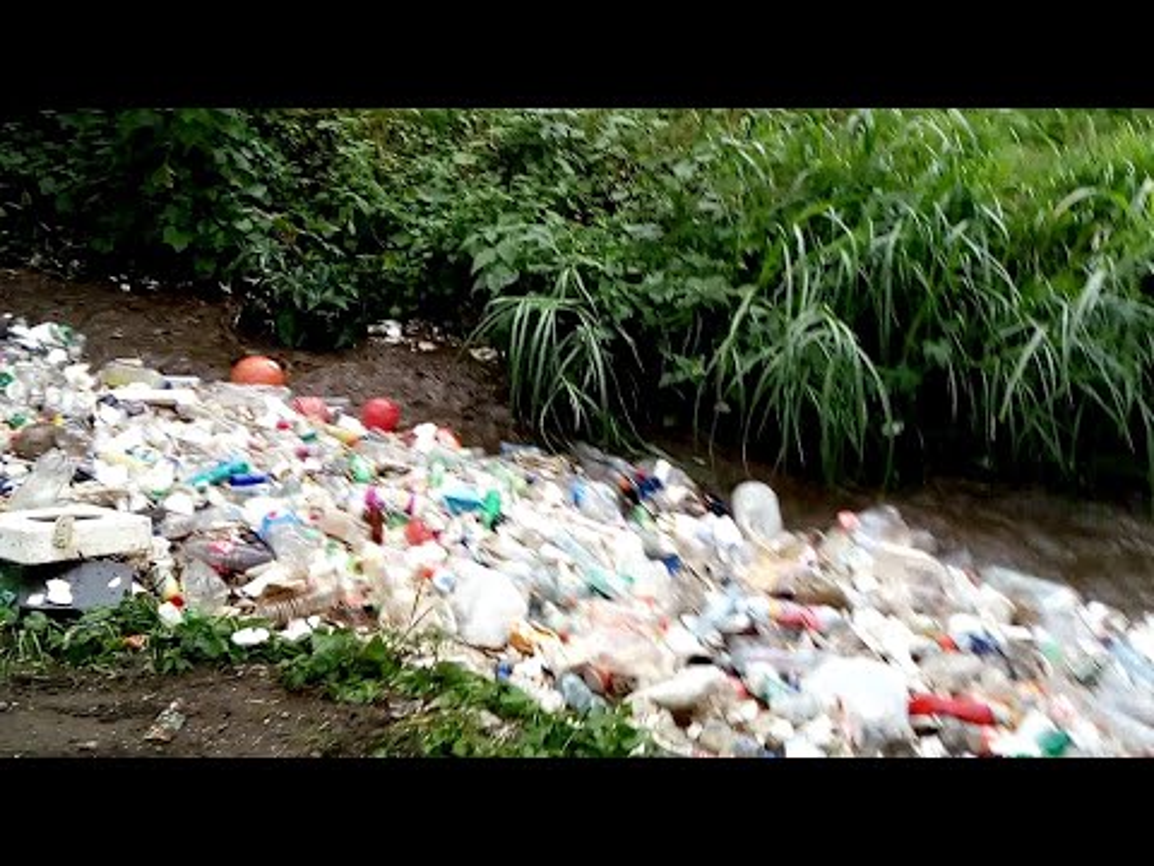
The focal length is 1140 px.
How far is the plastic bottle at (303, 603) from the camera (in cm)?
214.6
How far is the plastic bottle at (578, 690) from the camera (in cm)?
202.7
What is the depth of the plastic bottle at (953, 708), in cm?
225.3
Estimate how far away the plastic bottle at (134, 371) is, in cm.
346.0
